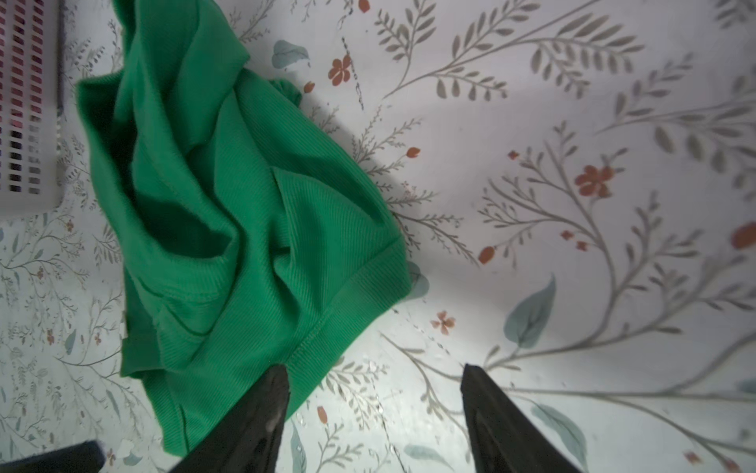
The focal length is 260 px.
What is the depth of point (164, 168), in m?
0.14
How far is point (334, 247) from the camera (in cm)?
14.2
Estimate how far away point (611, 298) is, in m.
0.11
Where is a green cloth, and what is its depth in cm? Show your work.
Position in the image: (253, 224)
Edges: (115, 232), (378, 190)
Size in the image = √((378 - 115)² + (232 - 190)²) = 266 px
True size ≈ 14.4 cm
Depth = focal length · true size / size in the image = 260 · 14.4 / 266 = 14.1 cm
